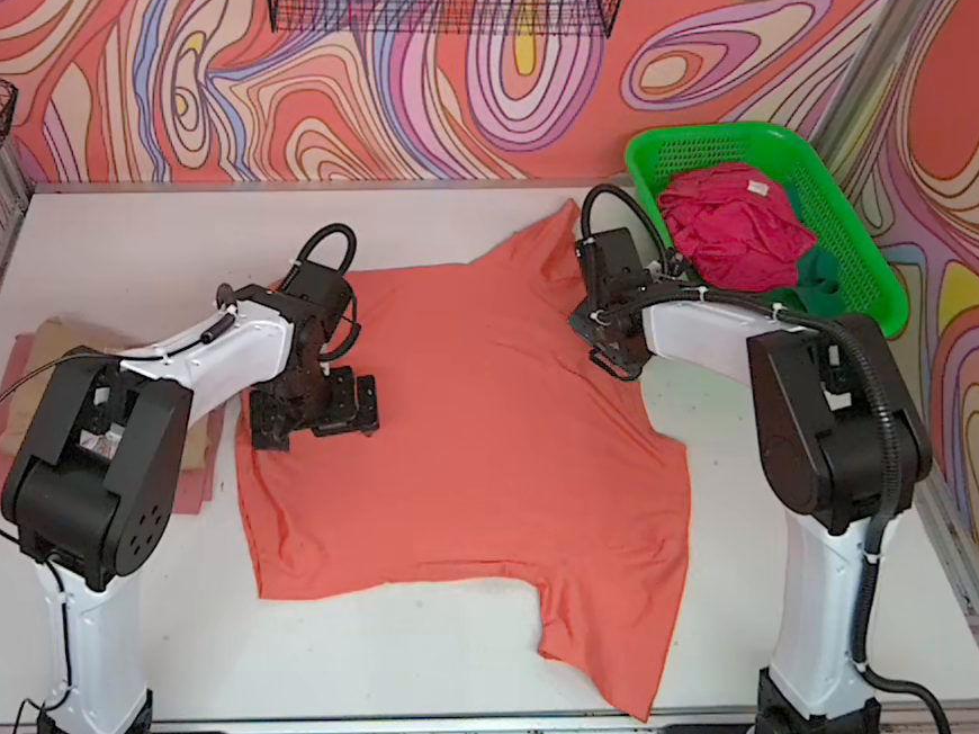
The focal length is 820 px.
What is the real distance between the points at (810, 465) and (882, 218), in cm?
71.3
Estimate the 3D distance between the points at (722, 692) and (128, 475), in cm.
63.5
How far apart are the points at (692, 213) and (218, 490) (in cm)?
70.4
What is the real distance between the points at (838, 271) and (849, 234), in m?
0.050
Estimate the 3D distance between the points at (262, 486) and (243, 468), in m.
0.033
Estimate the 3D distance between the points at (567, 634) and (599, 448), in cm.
21.4
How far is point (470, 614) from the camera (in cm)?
85.4
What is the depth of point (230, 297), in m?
0.727
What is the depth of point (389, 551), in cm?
88.2
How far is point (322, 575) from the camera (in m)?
0.862
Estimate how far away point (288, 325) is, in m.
0.703
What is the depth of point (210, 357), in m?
0.606
